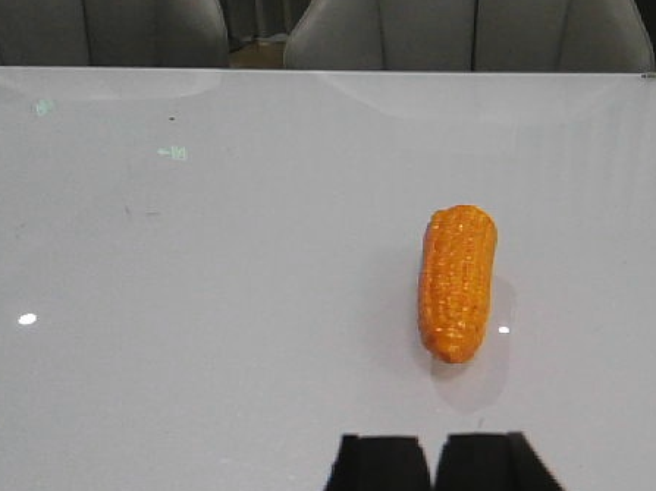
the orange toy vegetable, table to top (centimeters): 4.4
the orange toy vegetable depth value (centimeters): 42.5
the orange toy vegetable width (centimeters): 3.9
